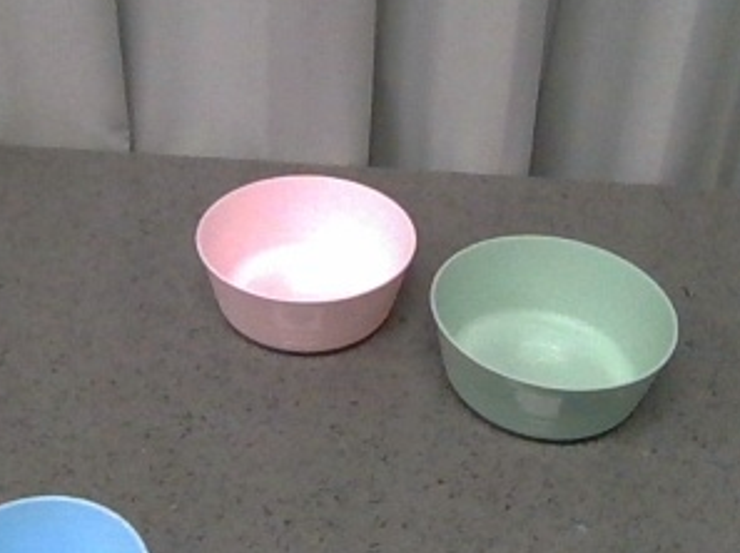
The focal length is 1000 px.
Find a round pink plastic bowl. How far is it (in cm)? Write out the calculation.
Location: (305, 252)
Opposite edges: (205, 264), (407, 264)
Size in the image = 407 - 205 = 202 px
Real size ≈ 11.1 cm
Depth = focal length × real size / size in the image = 1000 × 11.1 / 202 = 55.0 cm
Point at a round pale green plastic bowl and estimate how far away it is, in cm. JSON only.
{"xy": [559, 335], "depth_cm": 52.8}
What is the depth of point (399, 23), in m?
0.667
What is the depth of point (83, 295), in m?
0.571
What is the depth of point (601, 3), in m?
0.654
